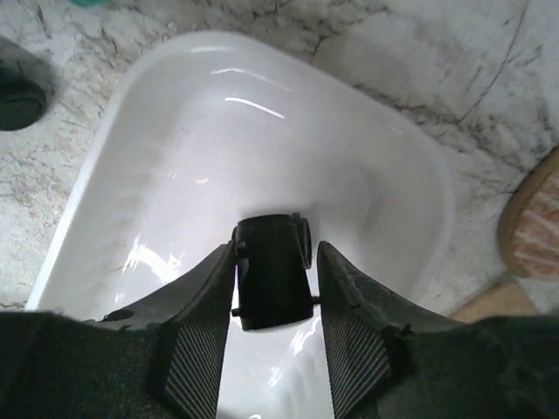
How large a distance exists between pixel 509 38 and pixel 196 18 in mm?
185

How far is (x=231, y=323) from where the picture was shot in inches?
9.11

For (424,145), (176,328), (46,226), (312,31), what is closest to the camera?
(176,328)

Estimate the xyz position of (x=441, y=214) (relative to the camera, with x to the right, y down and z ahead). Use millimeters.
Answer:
(71, 1, 152)

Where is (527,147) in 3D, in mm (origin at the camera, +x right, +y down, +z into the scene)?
(153, -40, 211)

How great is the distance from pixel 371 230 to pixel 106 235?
160 millimetres

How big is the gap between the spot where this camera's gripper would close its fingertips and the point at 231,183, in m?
0.079

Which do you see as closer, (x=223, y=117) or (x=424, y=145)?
(x=424, y=145)

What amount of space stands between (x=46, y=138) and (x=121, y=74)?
0.063 meters

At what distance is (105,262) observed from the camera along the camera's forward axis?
215mm

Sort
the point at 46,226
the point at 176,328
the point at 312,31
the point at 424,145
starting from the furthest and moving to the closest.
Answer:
1. the point at 46,226
2. the point at 312,31
3. the point at 424,145
4. the point at 176,328

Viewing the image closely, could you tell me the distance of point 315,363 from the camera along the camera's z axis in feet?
0.777

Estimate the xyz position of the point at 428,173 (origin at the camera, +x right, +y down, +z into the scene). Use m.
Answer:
(0.066, -0.017, 0.153)

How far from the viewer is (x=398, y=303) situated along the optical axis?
0.274 feet

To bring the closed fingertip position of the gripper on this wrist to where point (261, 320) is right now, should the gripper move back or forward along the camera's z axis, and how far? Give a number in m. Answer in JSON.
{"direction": "back", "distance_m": 0.027}

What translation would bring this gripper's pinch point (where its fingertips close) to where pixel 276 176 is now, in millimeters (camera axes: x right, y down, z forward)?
(2, -40, 65)

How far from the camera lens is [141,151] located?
18.8 cm

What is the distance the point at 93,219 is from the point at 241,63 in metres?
0.105

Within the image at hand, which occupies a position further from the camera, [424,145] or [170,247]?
[170,247]

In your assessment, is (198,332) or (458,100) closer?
(198,332)

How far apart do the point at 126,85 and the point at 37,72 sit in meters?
0.109

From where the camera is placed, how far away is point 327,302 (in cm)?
11.9

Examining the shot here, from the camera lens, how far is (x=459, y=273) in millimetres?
224

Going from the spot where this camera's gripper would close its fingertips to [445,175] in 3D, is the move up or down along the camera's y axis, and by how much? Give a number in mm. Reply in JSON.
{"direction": "up", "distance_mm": 34}

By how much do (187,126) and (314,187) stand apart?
86mm

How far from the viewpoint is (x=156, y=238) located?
220 millimetres

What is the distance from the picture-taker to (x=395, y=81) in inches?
8.09
